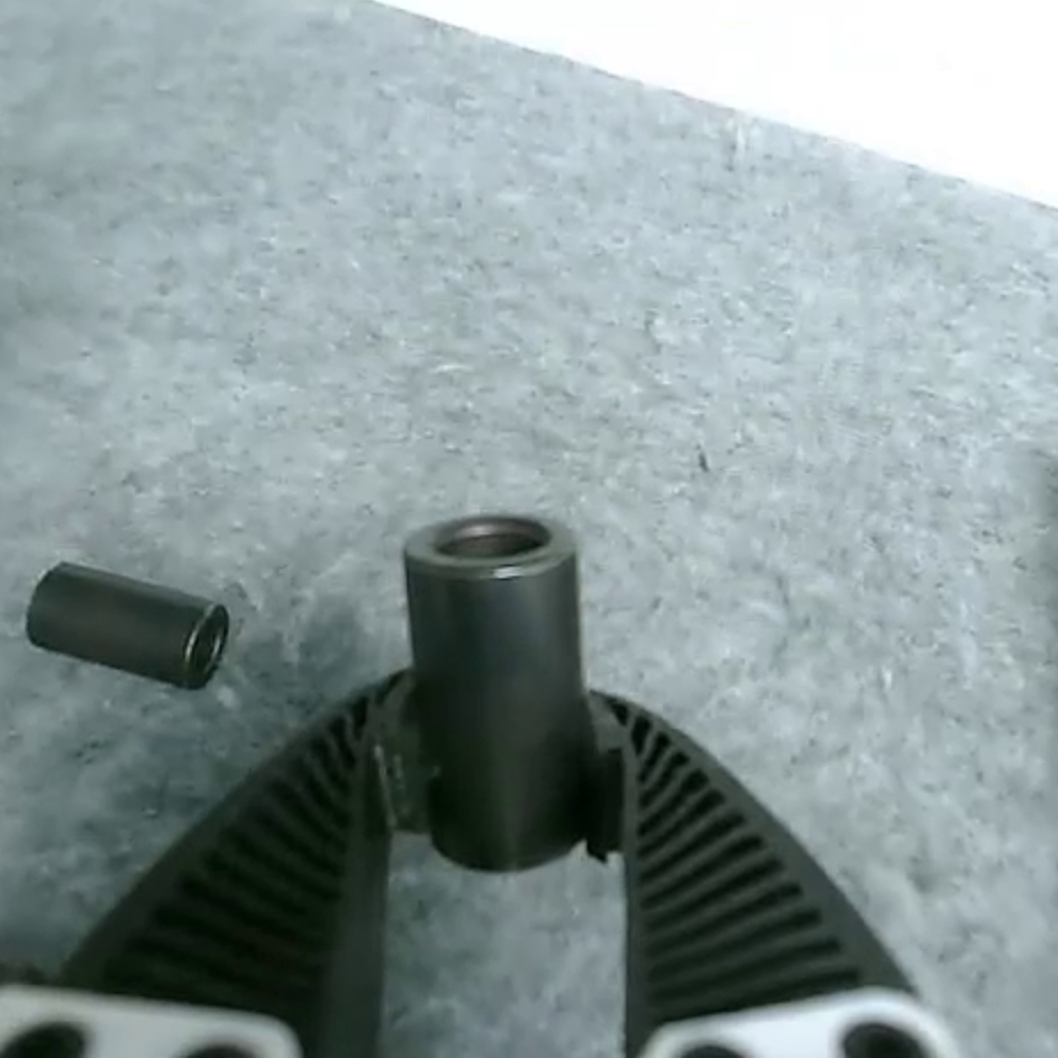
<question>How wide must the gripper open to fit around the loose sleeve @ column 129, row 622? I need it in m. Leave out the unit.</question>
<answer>0.017</answer>
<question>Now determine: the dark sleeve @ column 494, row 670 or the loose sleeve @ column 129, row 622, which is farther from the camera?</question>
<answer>loose sleeve</answer>
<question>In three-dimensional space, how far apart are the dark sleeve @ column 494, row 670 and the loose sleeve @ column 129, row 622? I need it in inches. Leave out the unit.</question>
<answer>4.6</answer>
